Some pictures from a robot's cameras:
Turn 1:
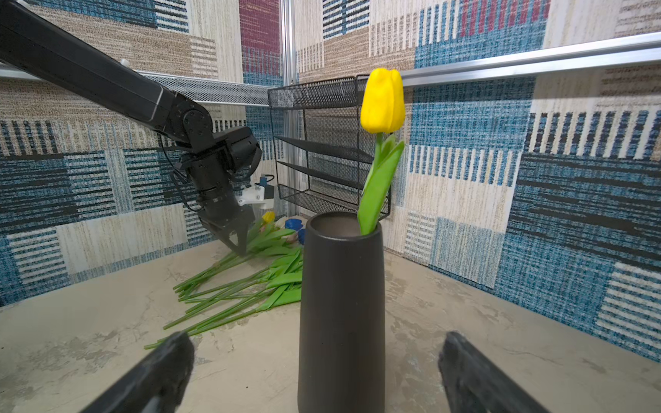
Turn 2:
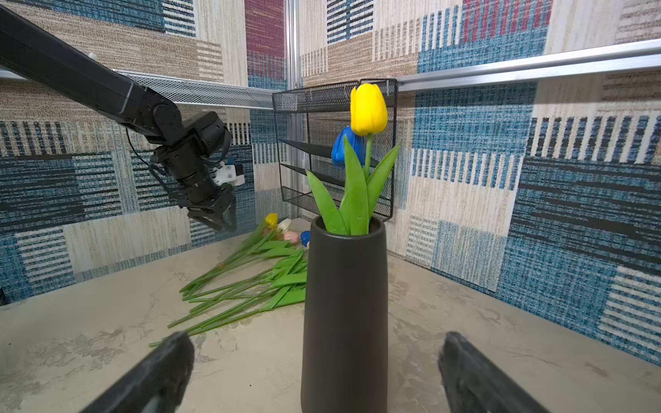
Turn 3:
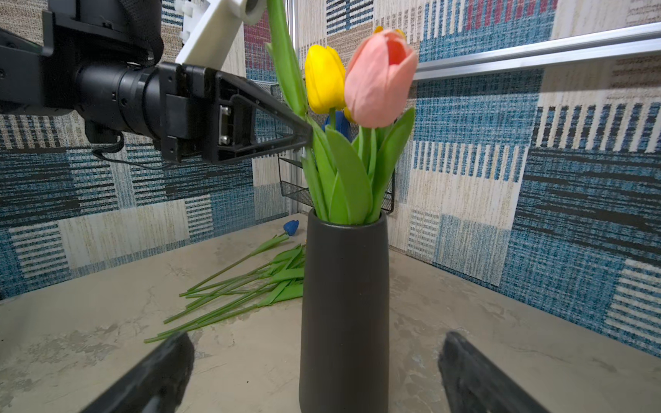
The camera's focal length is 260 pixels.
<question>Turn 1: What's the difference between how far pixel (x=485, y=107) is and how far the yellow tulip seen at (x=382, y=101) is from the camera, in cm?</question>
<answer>about 31.3 centimetres</answer>
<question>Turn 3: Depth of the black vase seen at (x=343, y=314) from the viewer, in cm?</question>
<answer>about 21.9 centimetres</answer>
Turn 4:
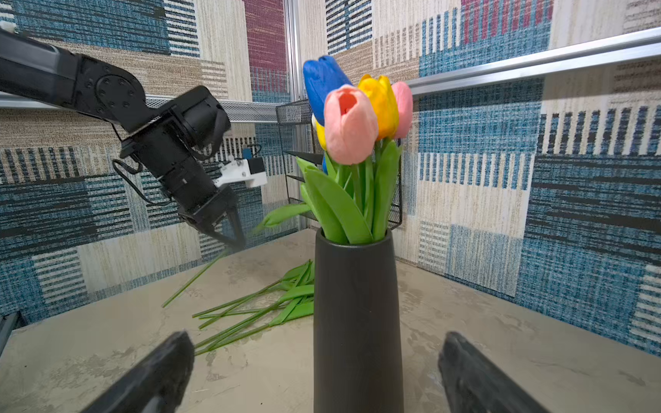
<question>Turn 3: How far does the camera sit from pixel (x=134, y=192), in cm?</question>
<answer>about 61.2 centimetres</answer>
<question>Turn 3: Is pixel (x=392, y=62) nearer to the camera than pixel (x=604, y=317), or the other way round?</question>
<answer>pixel (x=392, y=62)</answer>
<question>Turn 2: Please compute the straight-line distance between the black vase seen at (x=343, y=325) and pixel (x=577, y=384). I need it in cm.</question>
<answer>about 34.6 centimetres</answer>
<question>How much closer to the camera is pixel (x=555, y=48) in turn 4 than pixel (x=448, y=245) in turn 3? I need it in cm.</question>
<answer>18.2 centimetres</answer>
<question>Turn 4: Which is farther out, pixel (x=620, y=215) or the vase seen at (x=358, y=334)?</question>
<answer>pixel (x=620, y=215)</answer>
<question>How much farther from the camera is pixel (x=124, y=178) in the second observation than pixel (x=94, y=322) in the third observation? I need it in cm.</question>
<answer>20.1 centimetres</answer>
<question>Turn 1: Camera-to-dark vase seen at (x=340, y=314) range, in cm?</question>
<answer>about 22.4 centimetres</answer>
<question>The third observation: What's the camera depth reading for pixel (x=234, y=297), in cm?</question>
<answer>about 46.3 centimetres</answer>
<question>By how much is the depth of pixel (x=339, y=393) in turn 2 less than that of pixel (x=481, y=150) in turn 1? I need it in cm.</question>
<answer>27.1 centimetres</answer>
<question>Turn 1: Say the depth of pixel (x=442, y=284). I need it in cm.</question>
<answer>about 53.8 centimetres</answer>
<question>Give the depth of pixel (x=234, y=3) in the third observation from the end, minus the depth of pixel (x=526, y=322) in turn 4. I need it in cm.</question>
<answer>24.0 centimetres</answer>
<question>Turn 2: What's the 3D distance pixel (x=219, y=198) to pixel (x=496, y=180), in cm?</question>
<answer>about 53.6 centimetres</answer>
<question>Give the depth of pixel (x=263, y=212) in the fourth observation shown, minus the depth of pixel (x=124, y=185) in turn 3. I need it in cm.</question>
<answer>25.7 centimetres</answer>
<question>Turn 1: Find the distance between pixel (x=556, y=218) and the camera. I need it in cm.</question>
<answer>about 46.0 centimetres</answer>
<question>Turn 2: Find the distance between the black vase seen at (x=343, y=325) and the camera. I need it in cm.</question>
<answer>about 23.2 centimetres</answer>
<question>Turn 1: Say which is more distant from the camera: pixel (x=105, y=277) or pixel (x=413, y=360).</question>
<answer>pixel (x=105, y=277)</answer>
